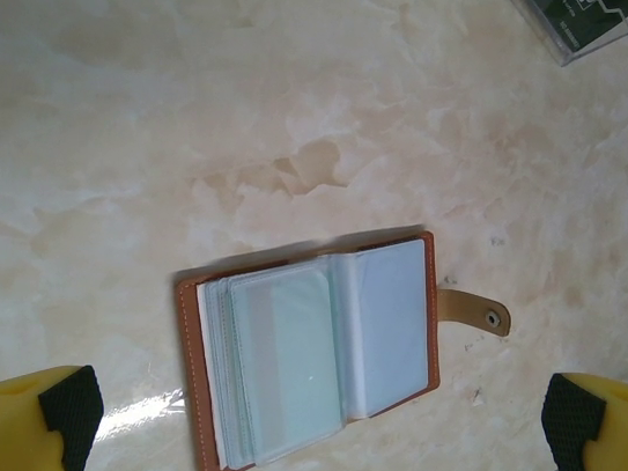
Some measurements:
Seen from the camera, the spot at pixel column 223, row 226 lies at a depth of 21.9 cm.
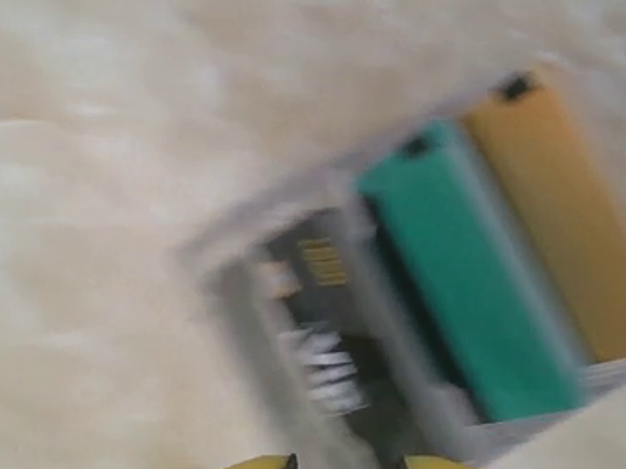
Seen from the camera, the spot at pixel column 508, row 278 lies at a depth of 19.8 cm.
